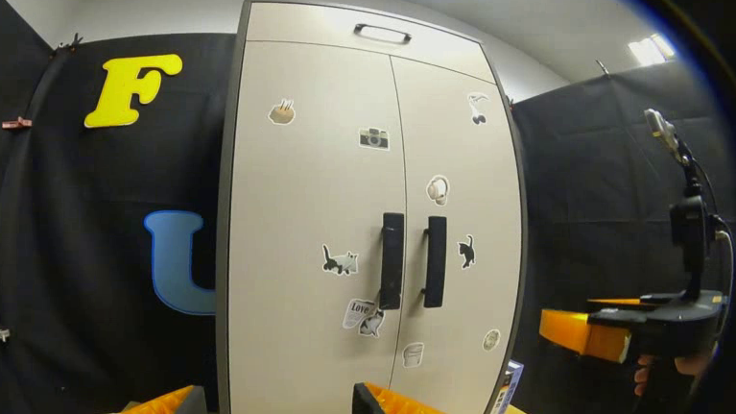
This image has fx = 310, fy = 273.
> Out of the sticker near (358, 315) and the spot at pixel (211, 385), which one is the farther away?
spot at pixel (211, 385)
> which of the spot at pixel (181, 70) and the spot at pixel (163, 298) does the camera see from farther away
spot at pixel (181, 70)
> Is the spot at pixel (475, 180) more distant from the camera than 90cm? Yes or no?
no
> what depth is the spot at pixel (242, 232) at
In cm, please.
38.3
